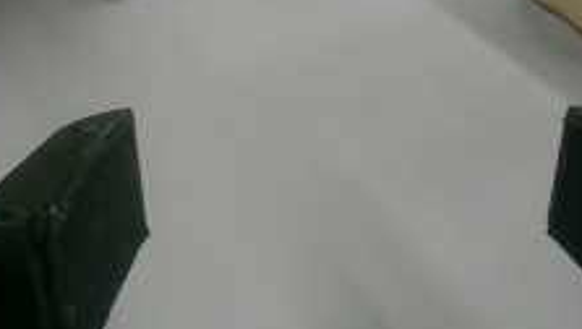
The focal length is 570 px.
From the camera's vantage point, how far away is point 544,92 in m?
0.21

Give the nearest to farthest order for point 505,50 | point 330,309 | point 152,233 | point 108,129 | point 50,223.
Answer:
point 50,223 < point 108,129 < point 330,309 < point 152,233 < point 505,50

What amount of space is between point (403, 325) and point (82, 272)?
11.4cm

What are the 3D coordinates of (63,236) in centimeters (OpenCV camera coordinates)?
(-2.9, 0.9, 7.4)

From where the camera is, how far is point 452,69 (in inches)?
9.00

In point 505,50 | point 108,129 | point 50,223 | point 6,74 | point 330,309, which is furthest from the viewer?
point 6,74

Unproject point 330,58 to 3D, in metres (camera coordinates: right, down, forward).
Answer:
(0.017, -0.045, 0.242)

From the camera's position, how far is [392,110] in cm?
22.0

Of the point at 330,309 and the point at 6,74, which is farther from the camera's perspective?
the point at 6,74

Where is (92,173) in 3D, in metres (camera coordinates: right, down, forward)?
(-0.029, 0.001, 0.083)

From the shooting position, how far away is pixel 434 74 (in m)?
0.23

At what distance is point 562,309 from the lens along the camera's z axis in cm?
16.3

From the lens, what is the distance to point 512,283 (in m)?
0.17

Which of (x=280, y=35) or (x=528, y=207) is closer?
(x=528, y=207)

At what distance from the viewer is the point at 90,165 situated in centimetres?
8.3

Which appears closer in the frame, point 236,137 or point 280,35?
point 236,137

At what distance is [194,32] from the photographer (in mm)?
266

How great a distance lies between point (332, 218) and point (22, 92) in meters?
0.16

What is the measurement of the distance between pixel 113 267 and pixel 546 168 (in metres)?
0.16

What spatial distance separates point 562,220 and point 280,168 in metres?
0.12

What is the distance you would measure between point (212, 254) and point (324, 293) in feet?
0.13

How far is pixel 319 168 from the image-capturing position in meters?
0.21

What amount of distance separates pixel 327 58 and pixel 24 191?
0.594 ft
